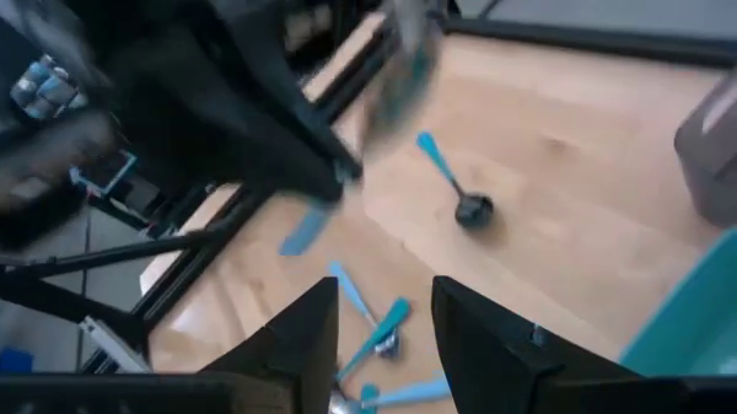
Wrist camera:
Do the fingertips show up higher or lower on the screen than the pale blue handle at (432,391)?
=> higher
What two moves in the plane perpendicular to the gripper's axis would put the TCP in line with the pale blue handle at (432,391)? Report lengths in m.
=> right: 0.07 metres / down: 0.21 metres
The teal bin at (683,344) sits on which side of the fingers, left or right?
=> right
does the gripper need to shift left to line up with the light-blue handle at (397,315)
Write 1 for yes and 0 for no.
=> 0
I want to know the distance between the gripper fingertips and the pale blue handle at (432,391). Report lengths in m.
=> 0.29 metres
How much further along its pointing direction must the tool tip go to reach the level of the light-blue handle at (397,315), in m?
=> 0.26 metres
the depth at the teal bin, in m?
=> 0.25 metres
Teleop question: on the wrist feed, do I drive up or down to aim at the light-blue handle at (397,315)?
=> down
